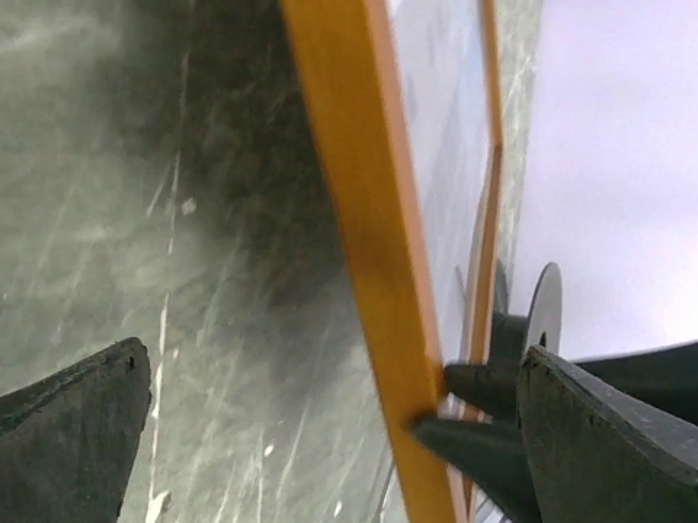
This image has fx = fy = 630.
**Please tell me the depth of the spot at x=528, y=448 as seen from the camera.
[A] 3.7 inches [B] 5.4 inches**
B

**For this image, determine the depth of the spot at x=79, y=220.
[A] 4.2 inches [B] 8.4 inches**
B

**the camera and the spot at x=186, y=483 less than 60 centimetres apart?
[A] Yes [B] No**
A

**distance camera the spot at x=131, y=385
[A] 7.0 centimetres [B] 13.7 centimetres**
B

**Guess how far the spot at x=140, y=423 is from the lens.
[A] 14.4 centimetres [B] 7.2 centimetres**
A

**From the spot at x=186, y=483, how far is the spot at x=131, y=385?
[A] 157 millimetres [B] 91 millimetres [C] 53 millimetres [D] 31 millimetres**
A

